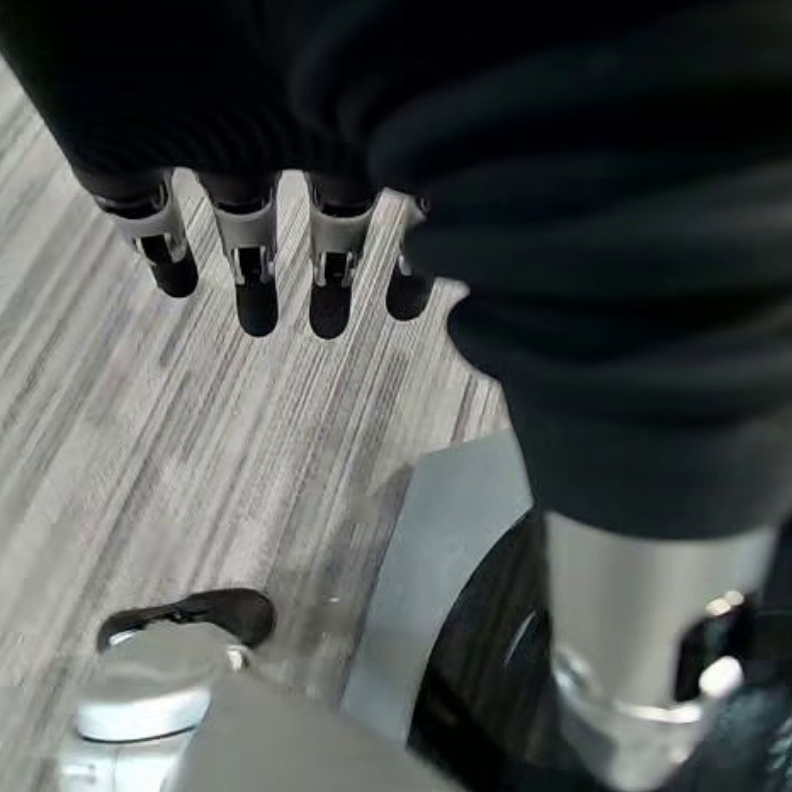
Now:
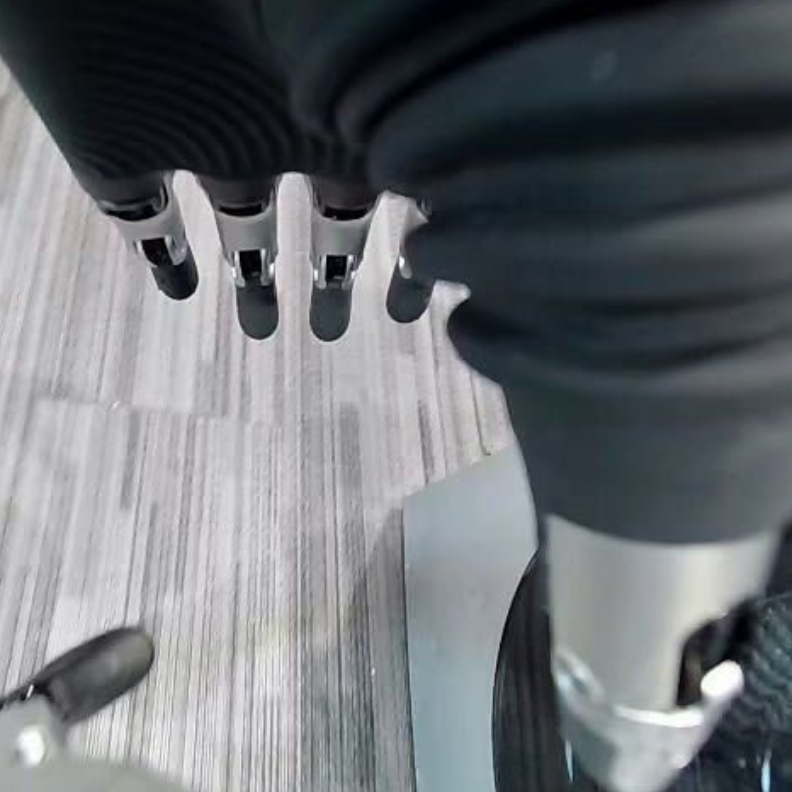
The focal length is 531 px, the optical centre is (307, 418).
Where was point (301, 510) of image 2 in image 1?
[323, 425]
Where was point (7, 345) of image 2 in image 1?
hidden
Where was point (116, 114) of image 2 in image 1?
on the gripper
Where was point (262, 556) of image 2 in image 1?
[271, 451]
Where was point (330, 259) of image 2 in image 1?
on the gripper
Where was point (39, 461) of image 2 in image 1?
[100, 289]
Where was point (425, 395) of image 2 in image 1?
hidden
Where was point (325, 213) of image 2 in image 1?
on the gripper
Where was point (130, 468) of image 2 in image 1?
[178, 324]
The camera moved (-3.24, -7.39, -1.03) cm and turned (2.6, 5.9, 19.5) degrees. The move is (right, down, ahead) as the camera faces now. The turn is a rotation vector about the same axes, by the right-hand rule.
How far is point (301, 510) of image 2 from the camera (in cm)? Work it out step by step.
In image 1: (323, 425)
Lens distortion: small
Corrected for the turn = (323, 425) rotated by (-2.6, -5.9, -19.5) degrees = (275, 452)
Disparity in y = 452 - 510 = -58 px
Pixels from centre = 452 - 418 = 34 px
Depth = (focal length × move down - pixels from centre × move ahead) / disparity = (531 × (-7.39) - 34 × (-1.03)) / (-58) = (-3924.09 - (-35.02)) / (-58) = -3889.07 / (-58) = 67.1 cm
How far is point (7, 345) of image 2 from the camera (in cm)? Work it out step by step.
In image 1: hidden, so can't triangulate
Depth by eye ≈ 63.7 cm
